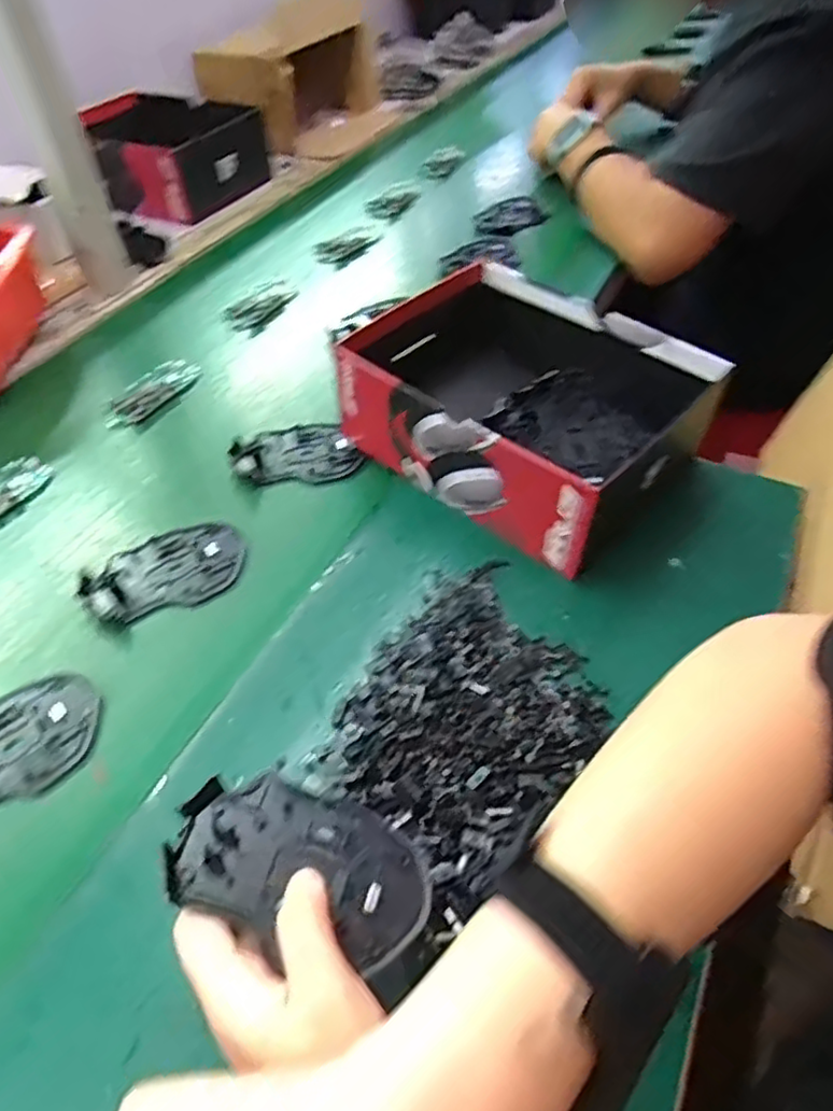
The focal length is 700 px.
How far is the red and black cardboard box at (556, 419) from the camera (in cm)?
56.0
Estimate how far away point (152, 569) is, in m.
0.501
